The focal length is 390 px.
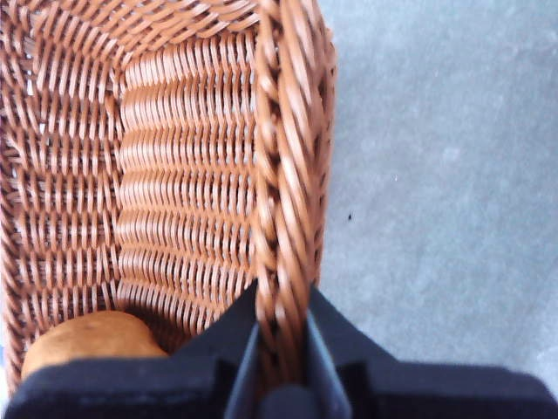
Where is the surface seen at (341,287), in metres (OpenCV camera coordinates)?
(0.042, 0.060, 0.295)

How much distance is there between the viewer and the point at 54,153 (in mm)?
220

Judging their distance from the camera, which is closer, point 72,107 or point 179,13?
point 179,13

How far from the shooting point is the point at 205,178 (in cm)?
19.2

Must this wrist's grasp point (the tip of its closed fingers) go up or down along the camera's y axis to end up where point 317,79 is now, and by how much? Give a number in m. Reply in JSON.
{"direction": "up", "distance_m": 0.062}

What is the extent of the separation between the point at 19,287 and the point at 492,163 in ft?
0.974

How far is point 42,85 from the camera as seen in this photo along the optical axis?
21.5 cm

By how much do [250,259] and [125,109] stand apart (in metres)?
0.126

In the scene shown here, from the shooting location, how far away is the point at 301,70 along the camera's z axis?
96 millimetres

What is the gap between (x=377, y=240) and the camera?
29.1 cm

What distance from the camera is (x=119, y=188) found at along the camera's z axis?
235 mm

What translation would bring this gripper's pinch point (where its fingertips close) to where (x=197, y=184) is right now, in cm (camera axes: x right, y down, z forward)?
(-4.5, -4.1, 7.2)

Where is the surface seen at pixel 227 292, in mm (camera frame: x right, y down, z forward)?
(-27, 39, 180)

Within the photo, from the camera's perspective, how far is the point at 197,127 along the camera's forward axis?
0.645 feet

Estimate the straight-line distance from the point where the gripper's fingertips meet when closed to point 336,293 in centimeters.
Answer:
17.9

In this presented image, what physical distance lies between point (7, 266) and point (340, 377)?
208 millimetres

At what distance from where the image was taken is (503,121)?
272mm

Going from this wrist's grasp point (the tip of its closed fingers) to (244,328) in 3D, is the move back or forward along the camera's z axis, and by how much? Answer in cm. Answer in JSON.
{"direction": "back", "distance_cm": 3.2}

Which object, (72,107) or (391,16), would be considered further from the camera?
(391,16)

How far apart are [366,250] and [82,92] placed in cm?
21.3

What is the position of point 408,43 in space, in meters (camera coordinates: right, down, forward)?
(0.098, -0.133, 0.317)

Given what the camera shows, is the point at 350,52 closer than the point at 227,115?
No

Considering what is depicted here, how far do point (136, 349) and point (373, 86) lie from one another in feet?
0.842

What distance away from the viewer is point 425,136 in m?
0.293

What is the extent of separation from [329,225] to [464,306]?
11.0cm

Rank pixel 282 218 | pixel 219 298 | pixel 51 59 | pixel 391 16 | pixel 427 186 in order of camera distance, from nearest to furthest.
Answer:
1. pixel 282 218
2. pixel 219 298
3. pixel 51 59
4. pixel 427 186
5. pixel 391 16

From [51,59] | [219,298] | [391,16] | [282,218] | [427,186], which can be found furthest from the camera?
[391,16]
